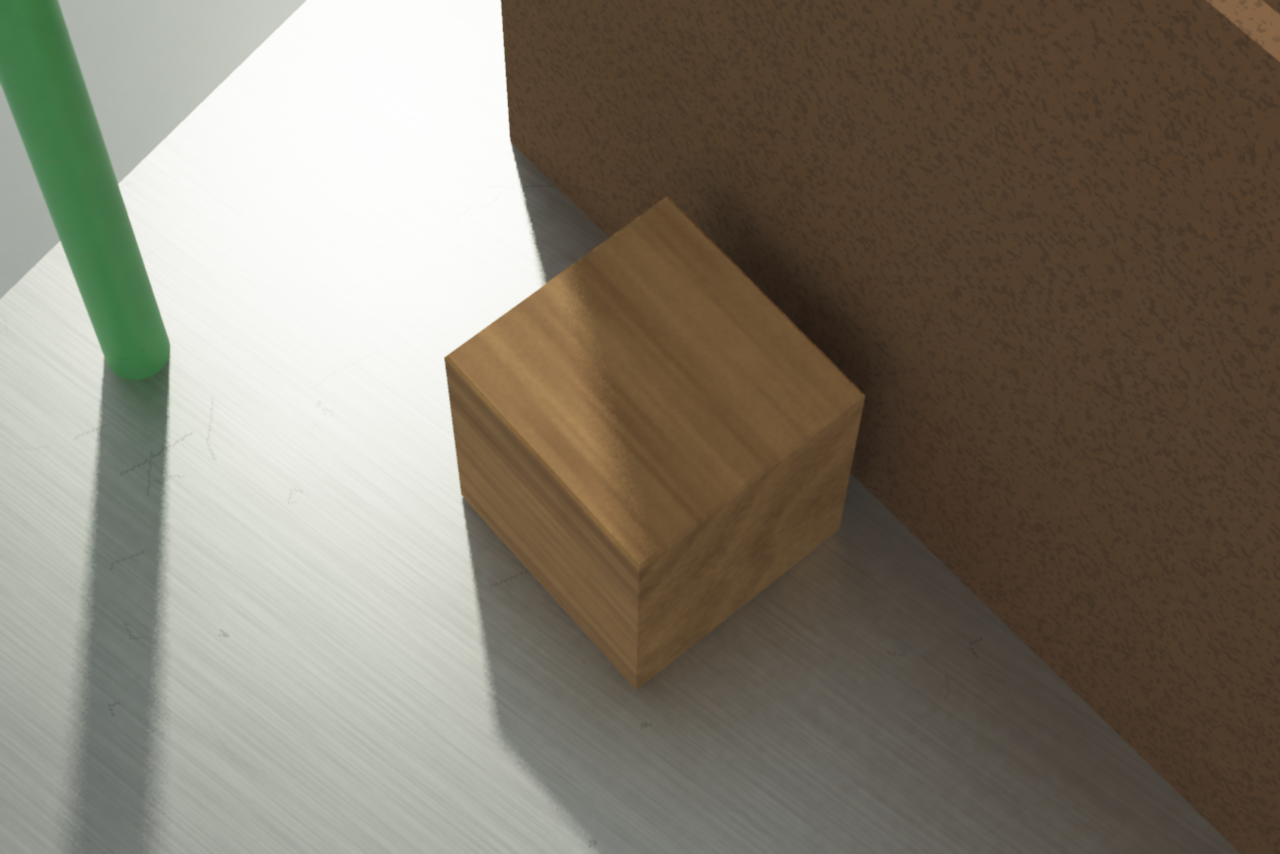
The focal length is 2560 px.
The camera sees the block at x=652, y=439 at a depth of 0.38 metres.
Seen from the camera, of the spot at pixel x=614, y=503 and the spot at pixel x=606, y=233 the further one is the spot at pixel x=606, y=233.
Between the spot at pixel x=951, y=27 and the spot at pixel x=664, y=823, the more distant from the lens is the spot at pixel x=664, y=823.
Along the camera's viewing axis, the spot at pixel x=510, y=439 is 0.38 metres out.
